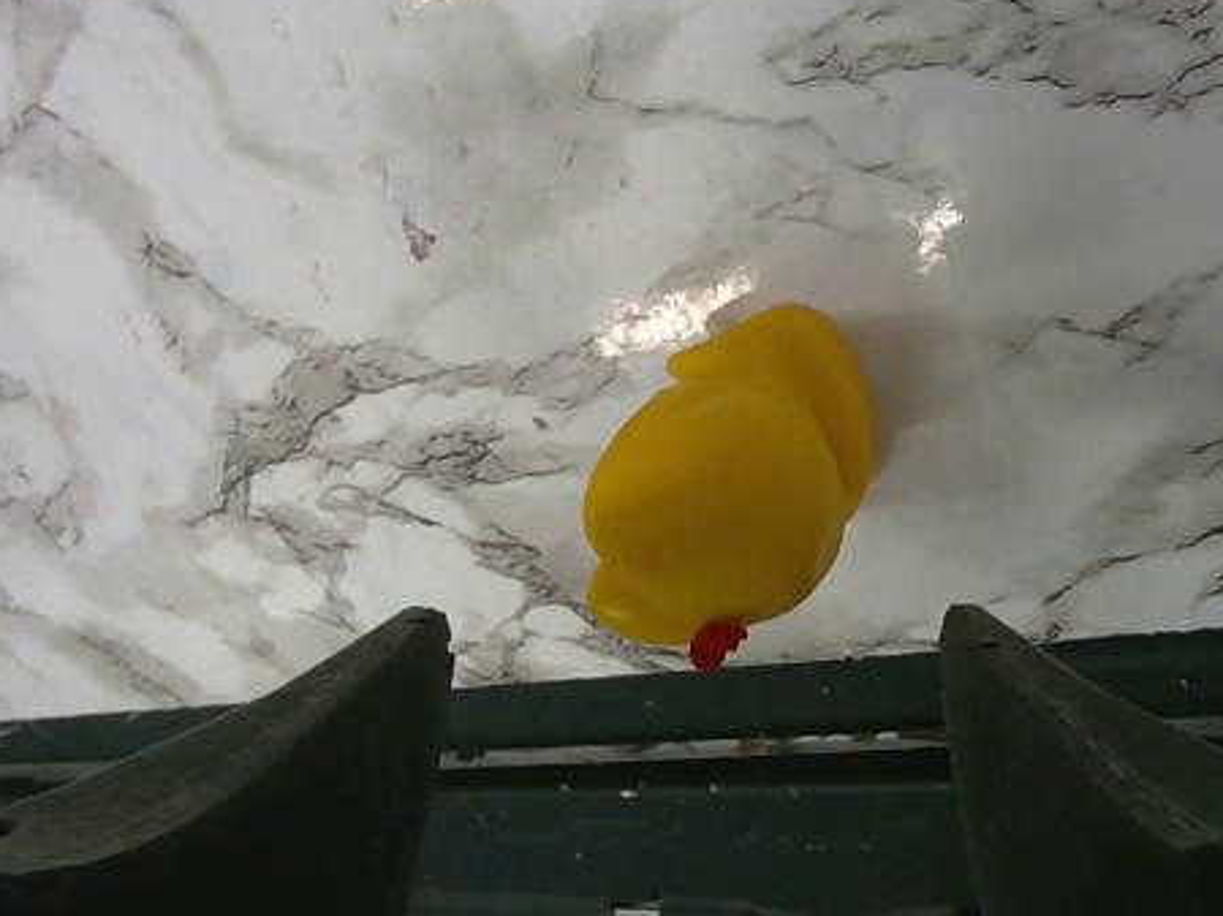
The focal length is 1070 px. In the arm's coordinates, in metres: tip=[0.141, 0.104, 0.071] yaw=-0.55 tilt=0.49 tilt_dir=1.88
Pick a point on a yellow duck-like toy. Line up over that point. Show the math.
Yellow duck-like toy: pixel (724, 496)
Where the gripper would land: (712, 601)
Offset right in the picture ≈ 0.000 m
Offset up in the picture ≈ 0.015 m
Picture right, in the arm's axes = (cos(yaw), sin(yaw)) = (cos(-0.55), sin(-0.55)) = (0.853, -0.523)
Picture up, in the arm's axes = (-sin(yaw), cos(yaw)) = (0.523, 0.853)
Move = offset right × picture right + offset up × picture up = 0.000 × (0.853, -0.523) + 0.015 × (0.523, 0.853) = (0.008, 0.013) m
Goal = tip + move = (0.141, 0.104) + (0.008, 0.013) = (0.149, 0.117) m
Distance to move = √(0.008² + 0.013²) = 0.015 m
Lined up to begin with (within 0.02 m)? 0.015 < 0.02, so yes
